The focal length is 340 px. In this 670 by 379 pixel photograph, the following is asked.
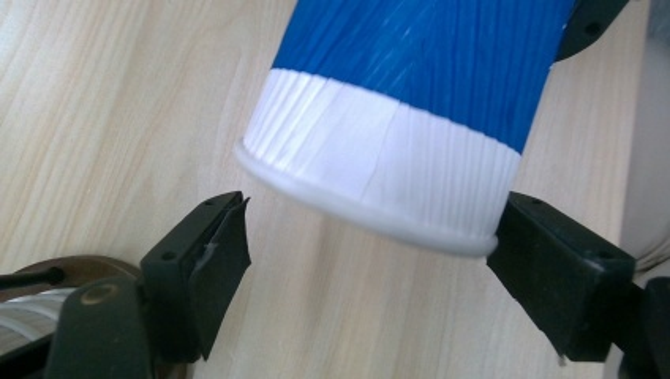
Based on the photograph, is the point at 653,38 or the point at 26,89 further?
the point at 653,38

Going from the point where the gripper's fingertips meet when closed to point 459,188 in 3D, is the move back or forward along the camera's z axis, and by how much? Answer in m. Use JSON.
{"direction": "back", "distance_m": 0.047}

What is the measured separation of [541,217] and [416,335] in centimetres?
12.8

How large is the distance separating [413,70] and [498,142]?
23 mm

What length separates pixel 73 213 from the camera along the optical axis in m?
0.182

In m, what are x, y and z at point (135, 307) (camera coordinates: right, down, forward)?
(-0.036, 0.021, 0.061)

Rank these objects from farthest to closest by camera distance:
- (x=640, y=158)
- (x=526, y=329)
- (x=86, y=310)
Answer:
(x=640, y=158) → (x=526, y=329) → (x=86, y=310)

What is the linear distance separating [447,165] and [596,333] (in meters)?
0.041

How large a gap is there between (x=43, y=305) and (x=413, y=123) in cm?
15.5

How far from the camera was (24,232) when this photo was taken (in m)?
0.180

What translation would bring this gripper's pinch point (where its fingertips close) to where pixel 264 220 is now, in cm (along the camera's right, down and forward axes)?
(-4.8, 0.9, 7.1)

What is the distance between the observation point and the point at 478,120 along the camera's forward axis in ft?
0.215

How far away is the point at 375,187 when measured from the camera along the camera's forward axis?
2.49 inches

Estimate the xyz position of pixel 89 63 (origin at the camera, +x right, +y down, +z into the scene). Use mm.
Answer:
(-140, -72, 193)

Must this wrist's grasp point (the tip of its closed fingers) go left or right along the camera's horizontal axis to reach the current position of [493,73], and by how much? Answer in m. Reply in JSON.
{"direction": "right", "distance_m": 0.021}

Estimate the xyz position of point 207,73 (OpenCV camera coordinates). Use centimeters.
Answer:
(-7.3, -6.7, 19.5)

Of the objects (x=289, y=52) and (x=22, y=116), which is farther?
(x=22, y=116)

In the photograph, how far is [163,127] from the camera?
0.190 meters

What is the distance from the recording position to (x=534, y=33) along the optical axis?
0.067 meters

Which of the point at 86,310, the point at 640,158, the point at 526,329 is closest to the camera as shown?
the point at 86,310

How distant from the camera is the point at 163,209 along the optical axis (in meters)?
0.184

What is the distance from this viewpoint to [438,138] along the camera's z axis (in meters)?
0.064

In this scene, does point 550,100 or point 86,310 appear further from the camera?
point 550,100

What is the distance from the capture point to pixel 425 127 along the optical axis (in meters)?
0.063

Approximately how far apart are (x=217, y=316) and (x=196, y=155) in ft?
0.423

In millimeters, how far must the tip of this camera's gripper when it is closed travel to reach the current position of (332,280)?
80
